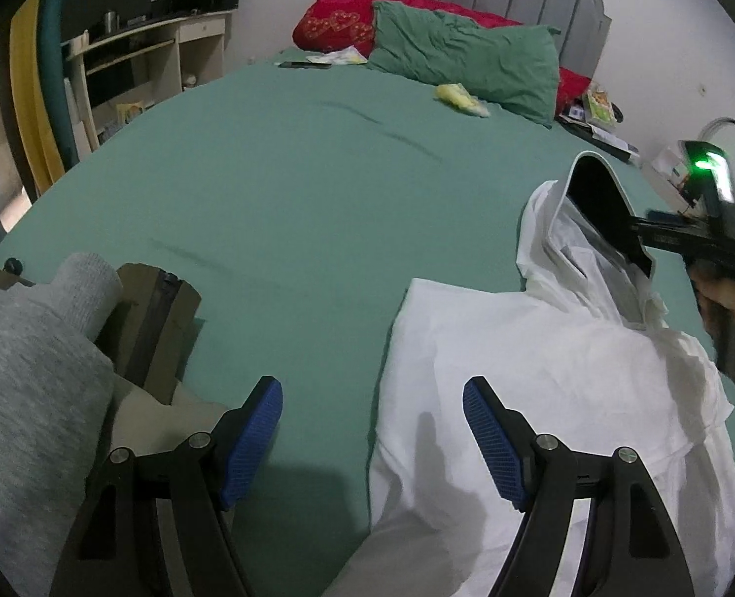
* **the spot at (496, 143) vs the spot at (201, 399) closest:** spot at (201, 399)
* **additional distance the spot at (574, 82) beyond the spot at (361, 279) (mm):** 498
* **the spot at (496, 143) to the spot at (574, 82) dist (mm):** 812
